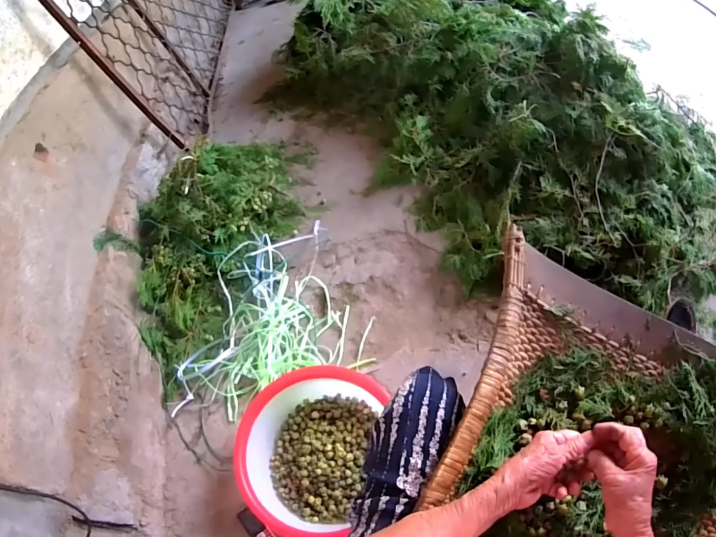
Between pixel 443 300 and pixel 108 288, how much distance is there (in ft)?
2.942

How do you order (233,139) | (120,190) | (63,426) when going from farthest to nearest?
(233,139) > (120,190) > (63,426)

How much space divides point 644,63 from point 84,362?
2.190 m

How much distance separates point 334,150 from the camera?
1.380 meters

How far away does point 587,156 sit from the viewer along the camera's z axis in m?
0.904

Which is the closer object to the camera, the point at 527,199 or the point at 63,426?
the point at 63,426

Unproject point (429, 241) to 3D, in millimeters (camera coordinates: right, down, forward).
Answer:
(189, -73, 1093)

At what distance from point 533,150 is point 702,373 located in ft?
2.455

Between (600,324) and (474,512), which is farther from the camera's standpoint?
(600,324)

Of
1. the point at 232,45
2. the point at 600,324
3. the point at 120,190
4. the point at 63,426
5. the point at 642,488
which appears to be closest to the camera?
the point at 642,488

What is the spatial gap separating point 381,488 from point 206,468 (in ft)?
2.178

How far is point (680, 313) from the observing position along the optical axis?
2.333 feet

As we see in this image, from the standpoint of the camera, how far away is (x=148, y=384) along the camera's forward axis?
1.031 m

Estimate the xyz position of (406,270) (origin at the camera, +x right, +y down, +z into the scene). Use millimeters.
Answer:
(126, 6, 1076)

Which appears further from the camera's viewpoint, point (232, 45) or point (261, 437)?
point (232, 45)

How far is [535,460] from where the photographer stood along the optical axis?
1.217 feet

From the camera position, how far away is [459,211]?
105.3 centimetres

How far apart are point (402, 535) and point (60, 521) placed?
2.579 feet

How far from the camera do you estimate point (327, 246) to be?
1166mm

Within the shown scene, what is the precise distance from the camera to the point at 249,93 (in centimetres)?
173.5

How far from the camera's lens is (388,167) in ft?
3.961

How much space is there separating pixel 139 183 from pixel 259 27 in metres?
1.512

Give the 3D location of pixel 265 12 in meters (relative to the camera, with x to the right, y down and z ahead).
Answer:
(-0.628, -1.732, 2.368)
